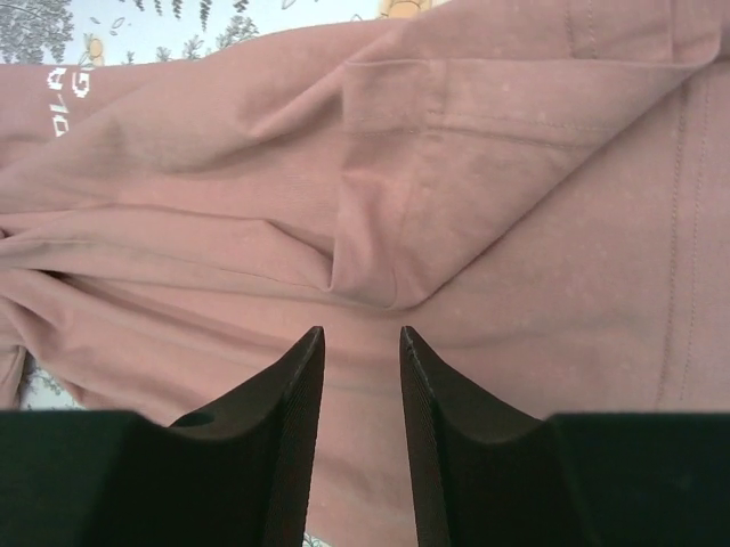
depth from camera for the point at (x=451, y=26)
Give it in m.
=> 0.157 m from the camera.
What's the extra depth of the point at (x=73, y=51) beyond the point at (x=382, y=165) in m?
=> Estimated 0.071 m.
does the camera sit more than 0.03 m from the point at (x=526, y=474)
Write 1 for yes and 0 for no.
=> 1
How far does the point at (x=24, y=150) lie from the point of view of this shot in m?
=> Depth: 0.273 m.
In this image, is the point at (x=557, y=381) over 0.1 m away from the camera? Write 1 for yes and 0 for no.
=> 1
